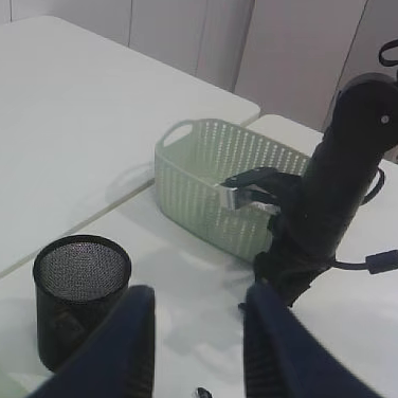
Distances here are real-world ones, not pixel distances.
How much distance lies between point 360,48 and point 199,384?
167.0 centimetres

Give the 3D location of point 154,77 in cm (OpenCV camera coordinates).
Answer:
(-8.9, -24.5, 104.5)

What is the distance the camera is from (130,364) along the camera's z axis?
0.286 ft

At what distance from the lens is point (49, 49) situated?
42.28 inches

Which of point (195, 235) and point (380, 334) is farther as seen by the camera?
point (195, 235)

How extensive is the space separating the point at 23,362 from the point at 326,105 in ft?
5.867

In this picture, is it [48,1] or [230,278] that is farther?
[48,1]

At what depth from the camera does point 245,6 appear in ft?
6.671

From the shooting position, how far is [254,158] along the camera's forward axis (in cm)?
73.7

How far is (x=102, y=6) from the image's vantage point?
4.546ft

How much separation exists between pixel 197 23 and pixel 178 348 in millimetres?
1498

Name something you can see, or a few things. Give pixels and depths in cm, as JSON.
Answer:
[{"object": "holder", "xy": [80, 292], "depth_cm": 45.8}]

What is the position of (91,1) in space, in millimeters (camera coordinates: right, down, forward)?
(-280, -515, 1348)

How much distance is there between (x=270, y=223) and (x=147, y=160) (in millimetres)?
298

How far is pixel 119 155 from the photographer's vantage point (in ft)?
2.608

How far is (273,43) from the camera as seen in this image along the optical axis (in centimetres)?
206.6

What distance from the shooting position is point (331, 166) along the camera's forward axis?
0.452 metres

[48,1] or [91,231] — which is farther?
[48,1]
